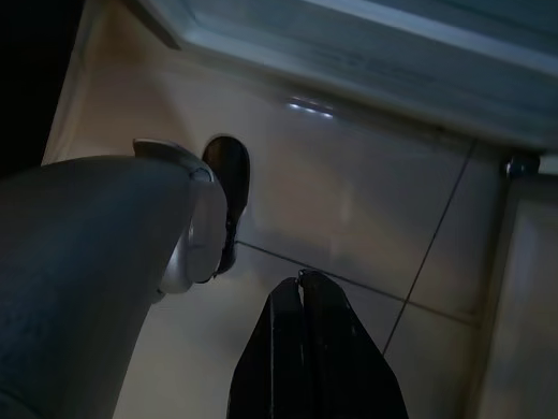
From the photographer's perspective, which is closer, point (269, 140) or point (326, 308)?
point (326, 308)

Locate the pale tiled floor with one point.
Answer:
(349, 204)

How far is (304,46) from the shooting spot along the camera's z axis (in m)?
0.52

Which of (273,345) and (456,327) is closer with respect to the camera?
(273,345)

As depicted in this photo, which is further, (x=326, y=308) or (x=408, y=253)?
(x=408, y=253)

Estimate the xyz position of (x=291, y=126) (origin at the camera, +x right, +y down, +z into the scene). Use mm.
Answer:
(18, -122, 639)

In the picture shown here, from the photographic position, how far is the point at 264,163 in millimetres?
645

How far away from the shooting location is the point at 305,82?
584mm

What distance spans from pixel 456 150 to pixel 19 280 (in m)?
0.64

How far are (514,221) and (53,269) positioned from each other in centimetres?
60.5

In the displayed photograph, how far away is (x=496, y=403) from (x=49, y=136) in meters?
0.73

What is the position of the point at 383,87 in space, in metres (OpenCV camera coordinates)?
(0.133, -0.155, 0.556)

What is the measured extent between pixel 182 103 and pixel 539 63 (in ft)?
1.47

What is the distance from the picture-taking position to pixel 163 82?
631mm

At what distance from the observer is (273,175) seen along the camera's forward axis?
0.65 m

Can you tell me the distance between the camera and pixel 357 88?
22.29 inches

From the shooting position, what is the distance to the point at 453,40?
36.8cm

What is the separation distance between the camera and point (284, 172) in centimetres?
64.7
